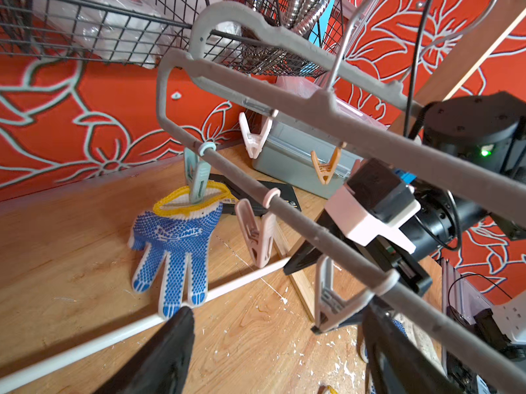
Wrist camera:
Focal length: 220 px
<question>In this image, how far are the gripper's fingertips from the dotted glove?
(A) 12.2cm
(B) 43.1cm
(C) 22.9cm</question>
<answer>(C)</answer>
